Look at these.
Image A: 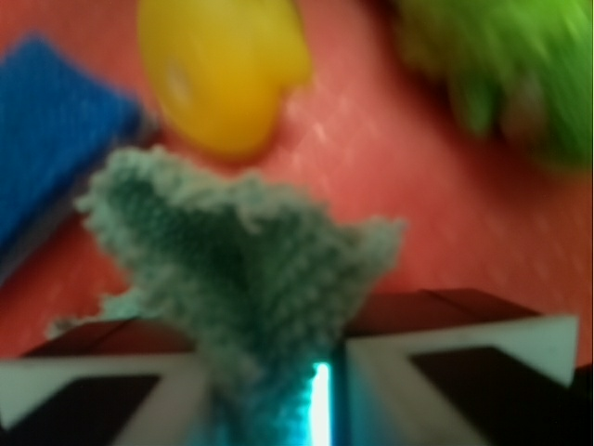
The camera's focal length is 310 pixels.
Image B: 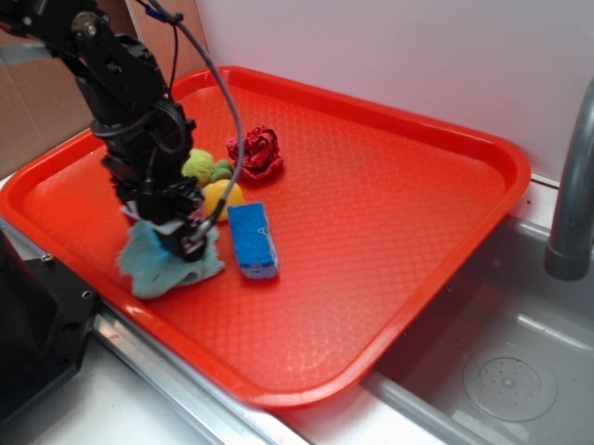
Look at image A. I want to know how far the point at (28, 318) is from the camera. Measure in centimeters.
7.7
